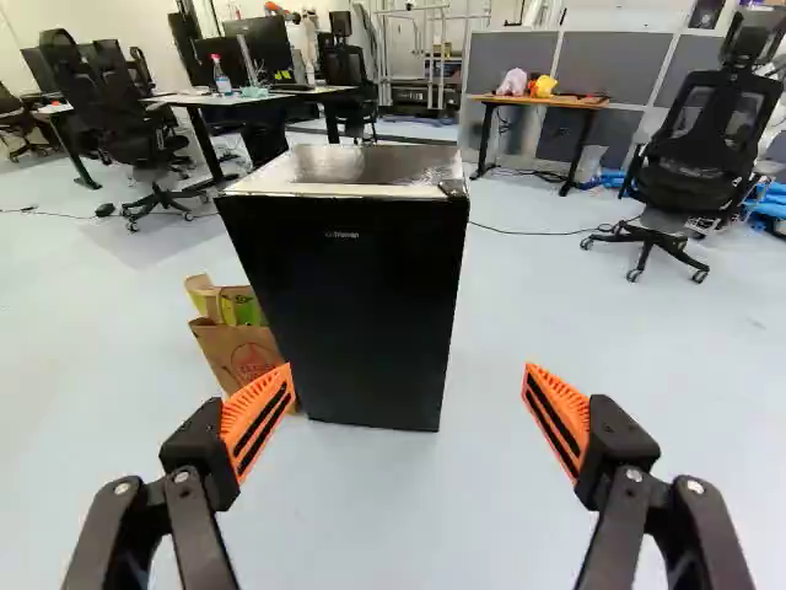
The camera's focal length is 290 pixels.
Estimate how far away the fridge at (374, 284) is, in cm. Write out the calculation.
Actual span ≈ 44.0 cm
Edges: (246, 273), (456, 291)
Span in the image = √((456 − 246)² + (291 − 273)²) = 211 px
Depth = focal length × actual span ÷ span in the image = 290 × 44.0 ÷ 211 = 60.5 cm
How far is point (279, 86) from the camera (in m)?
2.243
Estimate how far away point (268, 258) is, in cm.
58.5
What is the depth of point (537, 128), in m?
2.881
